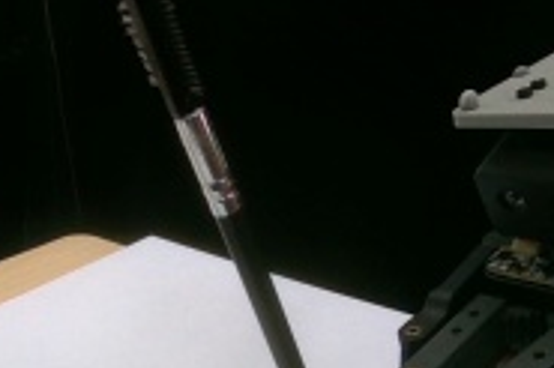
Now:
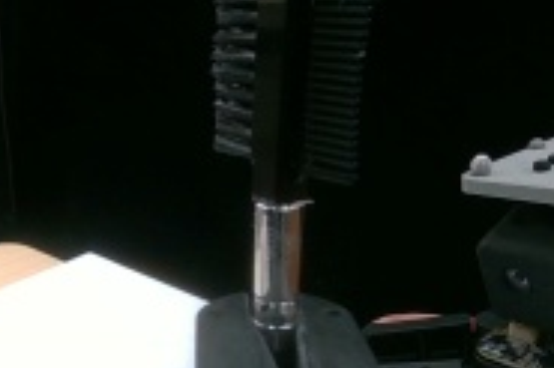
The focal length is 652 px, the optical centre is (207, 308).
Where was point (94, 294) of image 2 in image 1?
[155, 269]
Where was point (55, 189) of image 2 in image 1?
[116, 191]
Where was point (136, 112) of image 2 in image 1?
hidden
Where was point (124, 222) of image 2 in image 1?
[184, 217]
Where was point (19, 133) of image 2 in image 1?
[79, 140]
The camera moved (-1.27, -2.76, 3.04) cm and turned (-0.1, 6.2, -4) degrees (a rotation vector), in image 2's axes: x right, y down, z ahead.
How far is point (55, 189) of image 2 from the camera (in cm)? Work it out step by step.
In image 1: (116, 191)
Lens distortion: small
Without the rotation = (116, 191) rotated by (0.1, -6.2, 4) degrees = (51, 179)
Disparity in y = 179 - 189 = -10 px
Pixels from centre = 179 - 308 = -129 px
Depth = (focal length * move down - pixels from centre * move ahead) / disparity = (652 * (-2.76) - (-129) * 3.04) / (-10) = (-1799.52 - (-392.16)) / (-10) = -1407.36 / (-10) = 140.7 cm
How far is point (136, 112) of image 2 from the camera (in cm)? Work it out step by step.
In image 1: hidden, so can't triangulate
Depth ~ 124.0 cm
